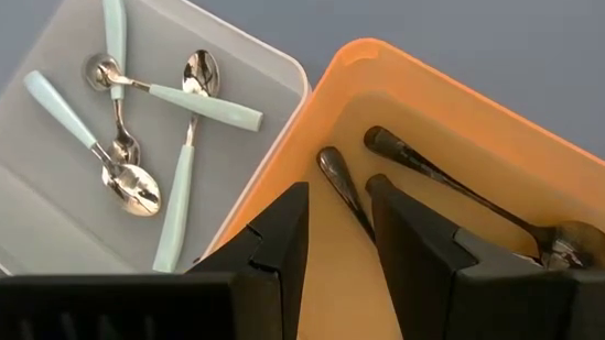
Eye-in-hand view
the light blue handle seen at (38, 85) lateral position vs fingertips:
left 229 mm
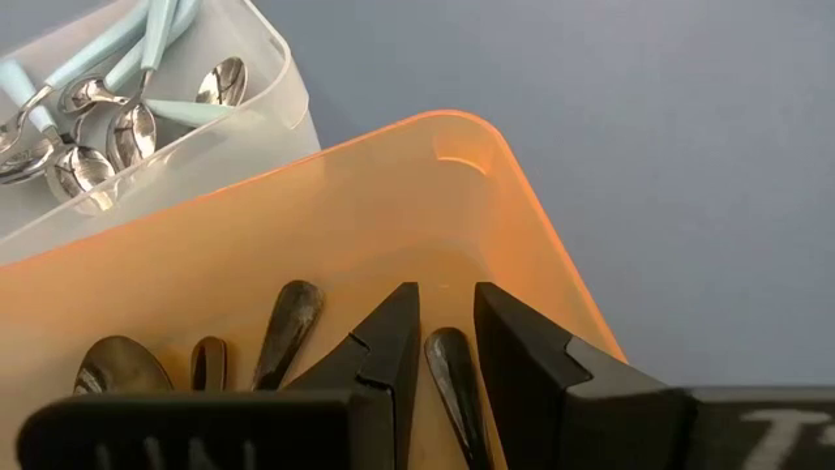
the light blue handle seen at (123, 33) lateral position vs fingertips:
left 199 mm
